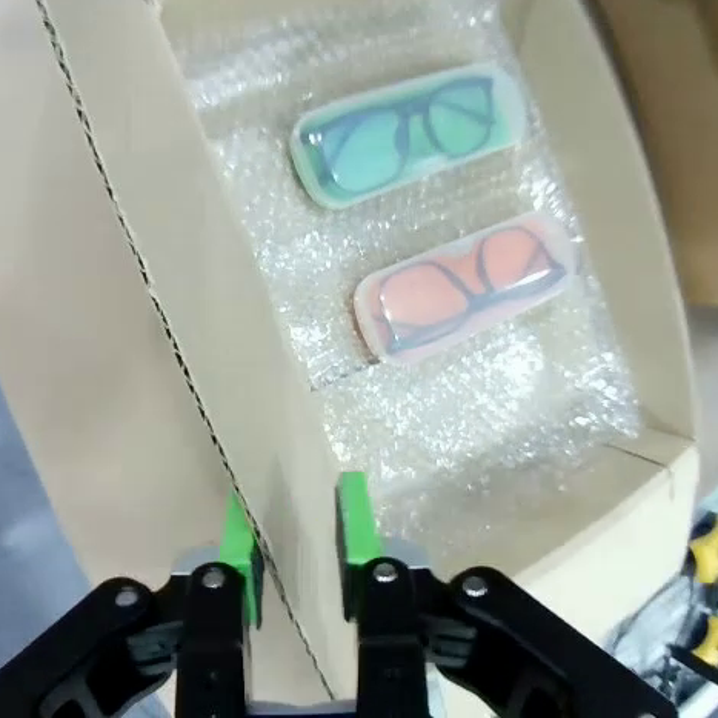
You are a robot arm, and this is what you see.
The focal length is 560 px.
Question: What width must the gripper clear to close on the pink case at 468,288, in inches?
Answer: About 2.5 inches

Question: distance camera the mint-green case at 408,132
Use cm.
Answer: About 32.6 centimetres

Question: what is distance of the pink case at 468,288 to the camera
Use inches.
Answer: About 14.1 inches

